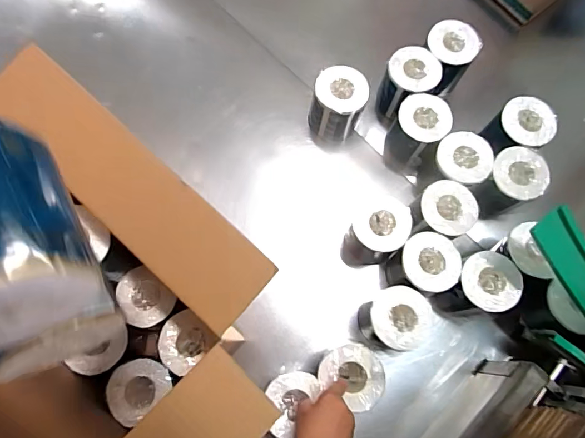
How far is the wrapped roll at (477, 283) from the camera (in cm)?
71.6
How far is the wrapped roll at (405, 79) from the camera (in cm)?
81.0
